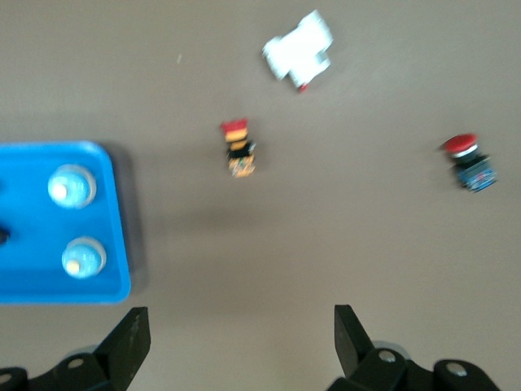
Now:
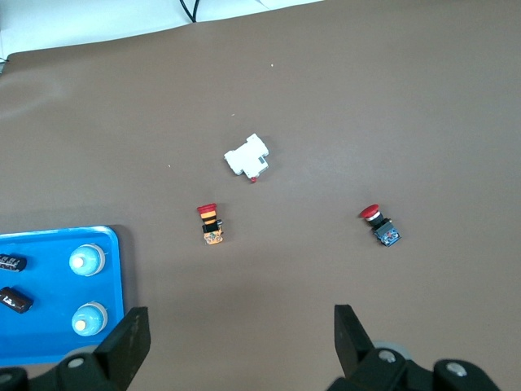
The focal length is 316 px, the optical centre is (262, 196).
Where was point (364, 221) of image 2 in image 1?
[446, 156]
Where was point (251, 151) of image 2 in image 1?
[307, 43]
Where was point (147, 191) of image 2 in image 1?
[149, 96]
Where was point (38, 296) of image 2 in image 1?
[15, 228]
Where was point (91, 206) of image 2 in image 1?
[70, 113]
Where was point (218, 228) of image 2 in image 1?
[249, 155]
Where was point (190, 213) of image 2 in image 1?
[211, 131]
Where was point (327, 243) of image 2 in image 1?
[392, 182]
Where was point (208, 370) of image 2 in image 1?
[230, 318]
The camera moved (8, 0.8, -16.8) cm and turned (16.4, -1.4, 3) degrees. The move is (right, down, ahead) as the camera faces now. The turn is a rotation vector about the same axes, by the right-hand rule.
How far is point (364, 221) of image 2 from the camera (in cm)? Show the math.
Match in image 1: (446, 156)
Lens distortion: small
With the camera's turn undone = (446, 156) rotated by (-16.4, 1.4, -3) degrees = (457, 237)
Shift in x = 457 - 364 = 93 px
Pixels from centre = 457 - 262 = 195 px
Depth = (focal length * move right - pixels from centre * move ahead) / shift = (316 * 8 - 195 * (-16.8)) / 93 = (2528 - (-3276)) / 93 = 5804 / 93 = 62.4 cm
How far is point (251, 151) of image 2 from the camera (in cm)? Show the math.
Match in image 1: (307, 43)
Lens distortion: small
With the camera's turn undone = (307, 43) rotated by (-16.4, 1.4, -3) degrees = (305, 141)
Shift in x = 305 - 251 = 54 px
Pixels from centre = 305 - 262 = 43 px
Depth = (focal length * move right - pixels from centre * move ahead) / shift = (316 * 8 - 43 * (-16.8)) / 54 = (2528 - (-722.4)) / 54 = 3250.4 / 54 = 60.2 cm
